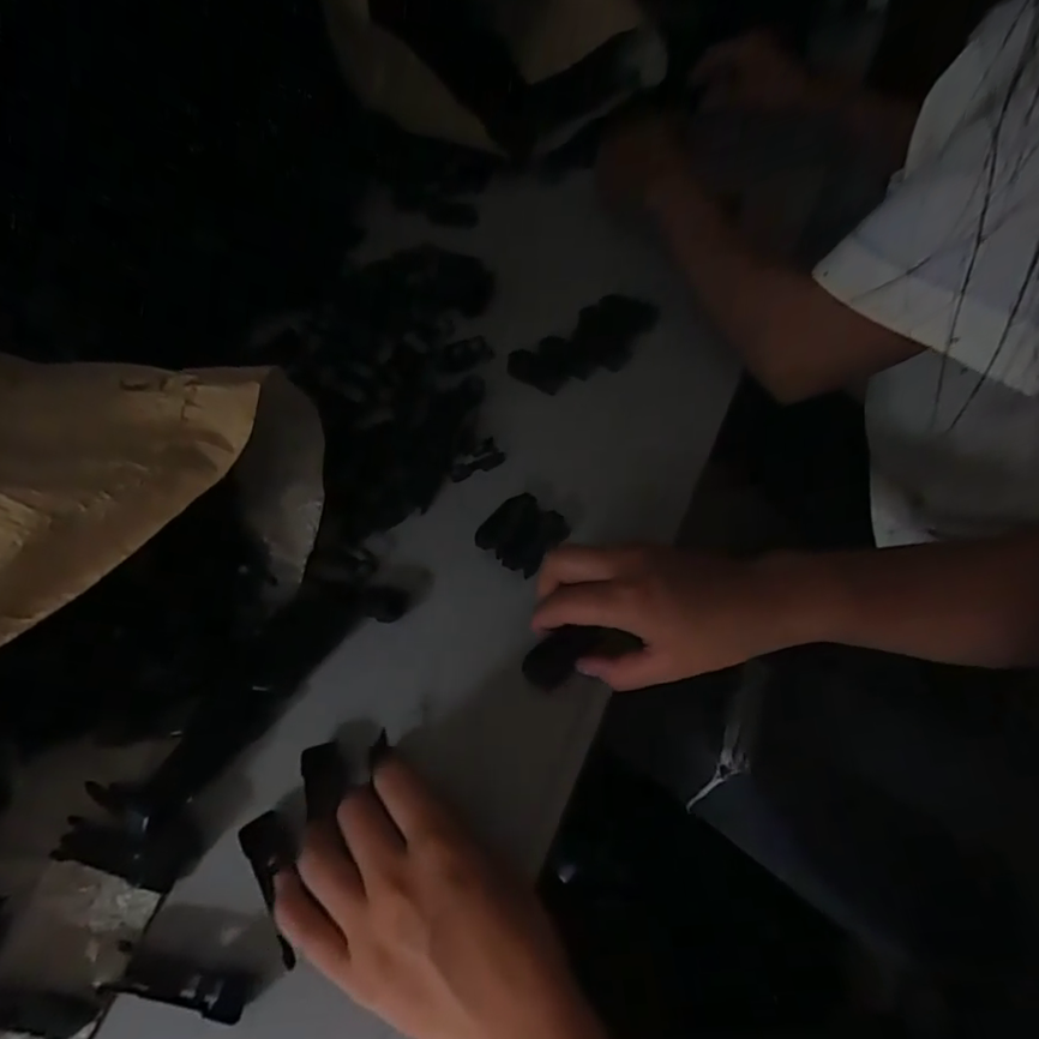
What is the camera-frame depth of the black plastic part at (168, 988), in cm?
29.9
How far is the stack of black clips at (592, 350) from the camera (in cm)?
53.0
